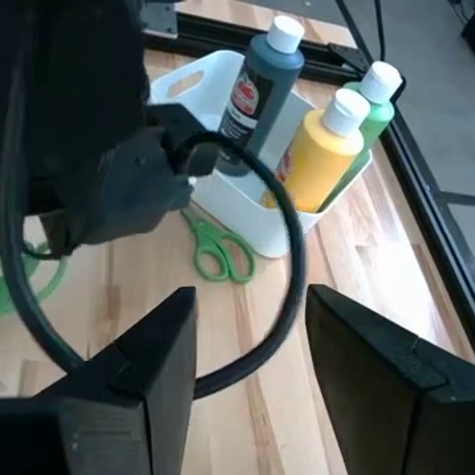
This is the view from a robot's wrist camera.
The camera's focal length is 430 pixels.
Distance of the white bin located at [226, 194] from the gripper fingertips?
A) 57 cm
B) 224 cm
C) 28 cm
D) 112 cm
Answer: C
Hey, is the hand aimed at the dark grey bottle to within about 4 cm?
A) No
B) Yes
Answer: A
Along the tool's pointing axis, how far past the tip is the dark grey bottle?
A) 29 cm
B) 57 cm
Answer: A
